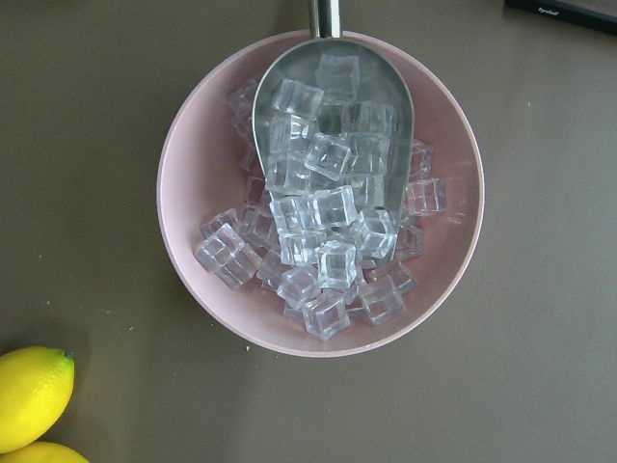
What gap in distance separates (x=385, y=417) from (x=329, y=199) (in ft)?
0.662

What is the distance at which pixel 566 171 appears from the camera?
36.4cm

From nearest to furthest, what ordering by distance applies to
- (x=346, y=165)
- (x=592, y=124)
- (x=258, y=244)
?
(x=346, y=165) < (x=258, y=244) < (x=592, y=124)

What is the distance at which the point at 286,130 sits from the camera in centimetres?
28.3

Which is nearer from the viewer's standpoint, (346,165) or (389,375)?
(346,165)

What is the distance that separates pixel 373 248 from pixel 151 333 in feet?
0.687

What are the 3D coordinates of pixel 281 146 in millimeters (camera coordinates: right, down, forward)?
(-18, -54, 285)

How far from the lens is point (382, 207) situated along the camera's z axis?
11.16 inches

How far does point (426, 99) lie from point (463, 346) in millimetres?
203

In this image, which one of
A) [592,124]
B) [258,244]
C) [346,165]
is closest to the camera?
[346,165]

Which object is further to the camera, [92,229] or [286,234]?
[92,229]

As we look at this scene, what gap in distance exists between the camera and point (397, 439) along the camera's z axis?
1.207 ft

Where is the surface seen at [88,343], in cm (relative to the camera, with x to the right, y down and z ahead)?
(-18.6, 9.5, 37.3)

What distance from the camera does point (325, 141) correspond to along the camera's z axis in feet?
0.913

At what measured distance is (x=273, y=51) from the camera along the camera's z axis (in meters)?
0.279

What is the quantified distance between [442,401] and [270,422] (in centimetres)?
14.4

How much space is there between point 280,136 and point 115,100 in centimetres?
17.6

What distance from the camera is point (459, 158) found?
0.287 metres

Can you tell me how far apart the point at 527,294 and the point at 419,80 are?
0.667 ft

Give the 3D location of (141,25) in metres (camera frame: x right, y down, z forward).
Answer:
(-0.141, -0.171, 0.373)

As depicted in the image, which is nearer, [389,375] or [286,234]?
[286,234]

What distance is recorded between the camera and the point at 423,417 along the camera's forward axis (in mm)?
367

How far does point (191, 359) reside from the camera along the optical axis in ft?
1.220
